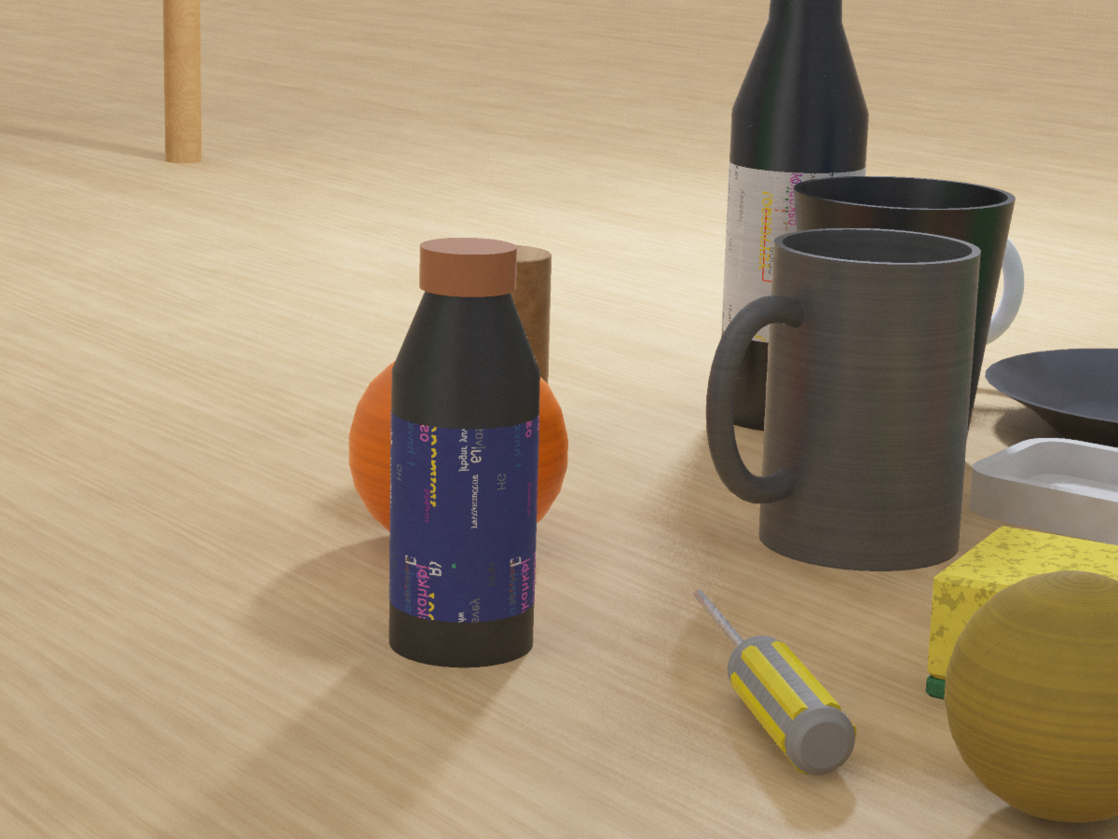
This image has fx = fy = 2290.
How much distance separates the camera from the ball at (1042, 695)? 0.583 m
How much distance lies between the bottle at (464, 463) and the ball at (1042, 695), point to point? 0.199 m
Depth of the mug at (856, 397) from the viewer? 0.807 m
